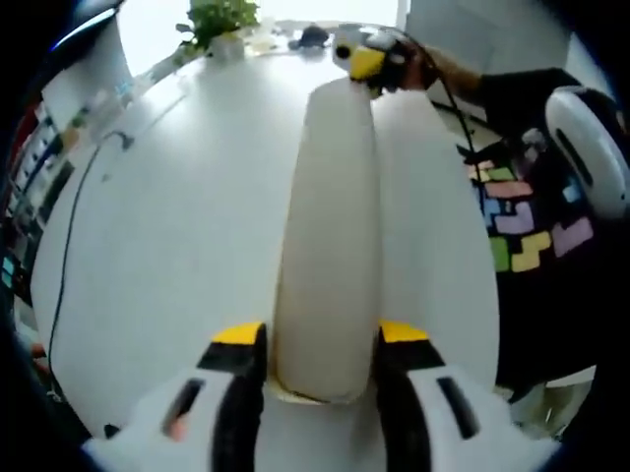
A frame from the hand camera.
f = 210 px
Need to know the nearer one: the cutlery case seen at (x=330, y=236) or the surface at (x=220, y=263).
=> the cutlery case seen at (x=330, y=236)
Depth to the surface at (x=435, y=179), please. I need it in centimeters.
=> 18.1 centimeters
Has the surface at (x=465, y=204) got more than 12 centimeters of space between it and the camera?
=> yes
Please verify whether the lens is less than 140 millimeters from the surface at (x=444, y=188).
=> no
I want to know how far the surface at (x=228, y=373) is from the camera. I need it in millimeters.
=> 62 millimeters
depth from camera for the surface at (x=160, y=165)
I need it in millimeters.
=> 207 millimeters
